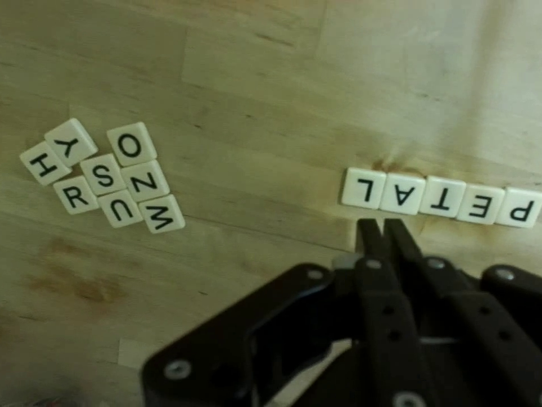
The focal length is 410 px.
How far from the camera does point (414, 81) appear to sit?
0.17 metres

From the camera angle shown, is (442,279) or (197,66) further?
(197,66)

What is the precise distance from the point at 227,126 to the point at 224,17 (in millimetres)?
46

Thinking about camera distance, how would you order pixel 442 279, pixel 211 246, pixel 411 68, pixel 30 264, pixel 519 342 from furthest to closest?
1. pixel 30 264
2. pixel 211 246
3. pixel 411 68
4. pixel 442 279
5. pixel 519 342

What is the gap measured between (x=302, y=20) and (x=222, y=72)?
0.136 ft

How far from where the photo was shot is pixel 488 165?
0.19 meters

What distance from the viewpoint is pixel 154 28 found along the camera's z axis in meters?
0.18

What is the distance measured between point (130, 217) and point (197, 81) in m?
0.08

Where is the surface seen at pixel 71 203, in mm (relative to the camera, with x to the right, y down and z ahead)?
(-101, 0, 220)

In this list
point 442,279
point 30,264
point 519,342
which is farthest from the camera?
point 30,264

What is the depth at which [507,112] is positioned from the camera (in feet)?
0.57

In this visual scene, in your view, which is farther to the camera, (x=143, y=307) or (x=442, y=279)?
(x=143, y=307)

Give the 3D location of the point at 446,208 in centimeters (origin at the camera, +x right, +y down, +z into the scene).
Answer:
(8.5, 0.2, 19.4)

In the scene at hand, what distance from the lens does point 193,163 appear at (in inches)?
8.11

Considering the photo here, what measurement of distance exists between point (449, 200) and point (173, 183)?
0.14 m

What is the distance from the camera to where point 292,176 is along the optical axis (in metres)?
0.20

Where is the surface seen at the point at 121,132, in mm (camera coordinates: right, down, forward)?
(-70, -33, 201)

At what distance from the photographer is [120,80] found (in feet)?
0.64

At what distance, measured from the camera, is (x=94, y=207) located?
8.63 inches

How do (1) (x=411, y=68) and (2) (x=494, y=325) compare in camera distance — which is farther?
(1) (x=411, y=68)

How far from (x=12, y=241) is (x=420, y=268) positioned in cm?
22.2

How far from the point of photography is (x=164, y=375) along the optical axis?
3.32 inches
